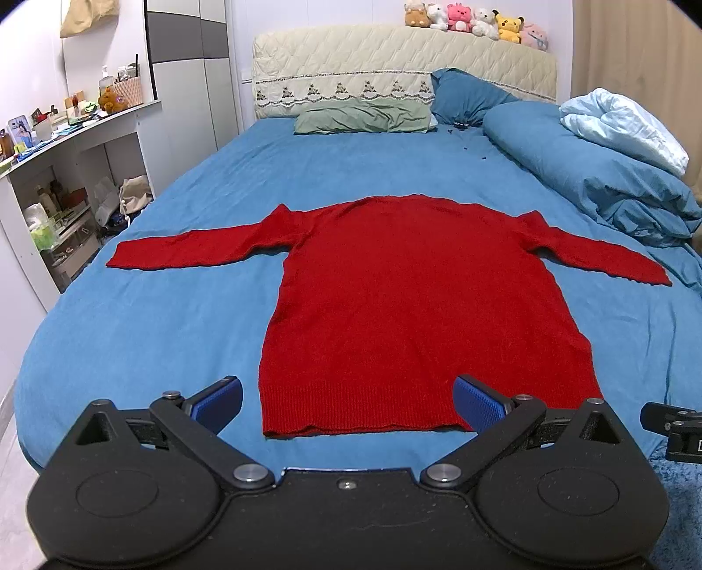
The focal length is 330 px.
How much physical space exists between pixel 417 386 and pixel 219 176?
915 millimetres

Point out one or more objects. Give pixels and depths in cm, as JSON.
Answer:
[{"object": "sleeve cuffs", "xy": [127, 262], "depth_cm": 56.1}, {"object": "blue bed", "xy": [176, 306], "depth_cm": 46.1}, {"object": "red sweater", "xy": [417, 306], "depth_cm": 44.2}]

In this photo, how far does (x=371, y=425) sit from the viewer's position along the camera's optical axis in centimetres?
31.0

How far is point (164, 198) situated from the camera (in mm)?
817

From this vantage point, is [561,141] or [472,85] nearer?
[561,141]

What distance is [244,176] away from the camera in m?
0.910

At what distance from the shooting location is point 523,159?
0.882 metres

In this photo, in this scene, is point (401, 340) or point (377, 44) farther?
point (377, 44)

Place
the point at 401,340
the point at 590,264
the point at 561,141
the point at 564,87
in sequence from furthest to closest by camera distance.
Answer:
the point at 564,87 > the point at 561,141 > the point at 590,264 > the point at 401,340

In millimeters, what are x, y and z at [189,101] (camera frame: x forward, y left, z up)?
(1202, 759, 971)

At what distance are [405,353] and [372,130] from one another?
125.4 cm

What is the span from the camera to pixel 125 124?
85.6cm

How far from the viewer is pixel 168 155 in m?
1.131

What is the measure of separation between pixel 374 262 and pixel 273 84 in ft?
5.446

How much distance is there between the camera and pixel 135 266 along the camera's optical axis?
548mm

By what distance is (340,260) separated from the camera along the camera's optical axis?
0.537m

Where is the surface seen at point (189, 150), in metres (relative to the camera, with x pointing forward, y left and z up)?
(1.292, 0.754, 0.735)

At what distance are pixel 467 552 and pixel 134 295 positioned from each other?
59.6 cm
